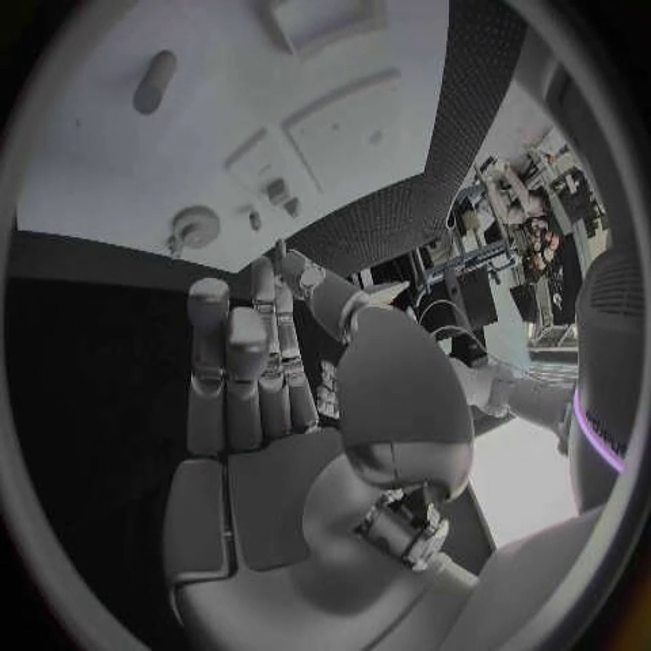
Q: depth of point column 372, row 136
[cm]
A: 15.3
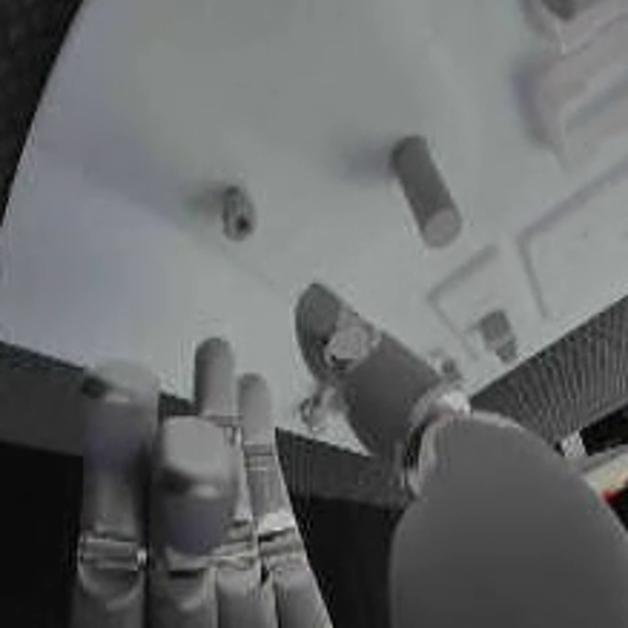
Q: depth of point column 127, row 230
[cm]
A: 16.2
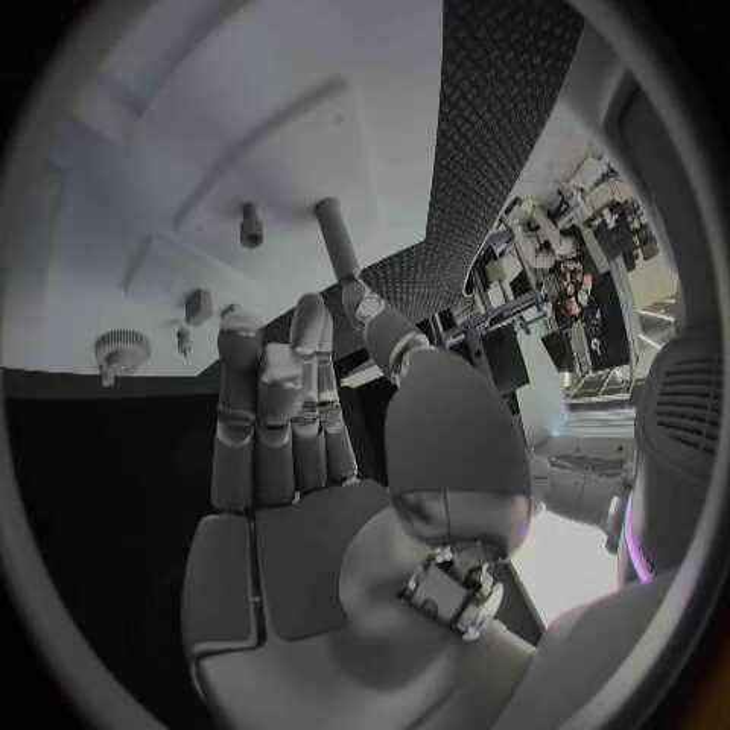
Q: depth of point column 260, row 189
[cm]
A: 8.8
